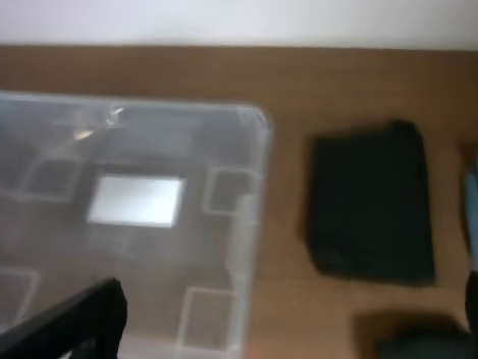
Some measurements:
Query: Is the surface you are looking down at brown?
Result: Yes, it is brown.
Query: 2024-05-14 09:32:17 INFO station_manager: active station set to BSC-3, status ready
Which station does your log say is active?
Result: BSC-3
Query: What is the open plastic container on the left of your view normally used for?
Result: Storing or carrying things
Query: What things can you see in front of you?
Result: I can see a clear plastic bin, a dark folded cloth-like item, part of a light blue item and a black object on a brown surface, with dark gripper parts at the edges.
Query: The object located at (372, 200): how wide (centimeters)? Round it.
Result: 16 centimeters
Query: Depth estimate for the object located at (372, 200), please. Measure in centimeters. Round it.
Result: 43 centimeters
